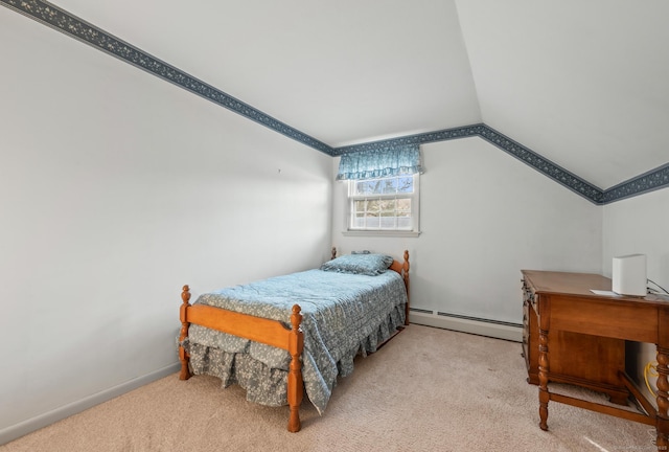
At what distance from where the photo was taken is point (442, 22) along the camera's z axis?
5.56ft

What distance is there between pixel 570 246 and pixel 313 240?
290 centimetres

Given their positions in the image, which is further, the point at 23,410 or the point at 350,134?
the point at 350,134

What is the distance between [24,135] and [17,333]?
3.68 ft

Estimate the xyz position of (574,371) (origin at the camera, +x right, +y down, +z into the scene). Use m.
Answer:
(1.77, 1.07, 2.06)

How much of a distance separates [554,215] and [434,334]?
5.91ft

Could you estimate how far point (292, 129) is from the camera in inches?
139

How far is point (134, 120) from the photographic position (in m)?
2.07

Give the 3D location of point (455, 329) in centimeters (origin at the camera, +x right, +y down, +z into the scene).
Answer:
(144, 122, 333)

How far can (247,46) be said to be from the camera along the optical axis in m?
1.99

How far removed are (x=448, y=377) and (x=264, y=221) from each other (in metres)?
2.32

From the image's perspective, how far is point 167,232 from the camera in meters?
2.26

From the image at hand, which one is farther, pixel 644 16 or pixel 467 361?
pixel 467 361

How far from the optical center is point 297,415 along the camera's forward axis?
164 cm

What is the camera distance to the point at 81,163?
1.82 metres

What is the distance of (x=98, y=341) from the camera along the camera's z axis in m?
1.89

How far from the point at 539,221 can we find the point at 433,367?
1932mm

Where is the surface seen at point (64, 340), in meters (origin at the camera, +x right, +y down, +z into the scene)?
(-1.68, 0.71, 1.74)

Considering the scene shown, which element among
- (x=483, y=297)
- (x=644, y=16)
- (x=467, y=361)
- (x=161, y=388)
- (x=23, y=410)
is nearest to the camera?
(x=644, y=16)

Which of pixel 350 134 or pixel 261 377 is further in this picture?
pixel 350 134

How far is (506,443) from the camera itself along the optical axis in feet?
5.09

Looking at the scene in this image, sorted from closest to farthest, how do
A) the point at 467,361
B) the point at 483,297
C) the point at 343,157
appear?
1. the point at 467,361
2. the point at 483,297
3. the point at 343,157

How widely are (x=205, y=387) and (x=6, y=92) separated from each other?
2168mm
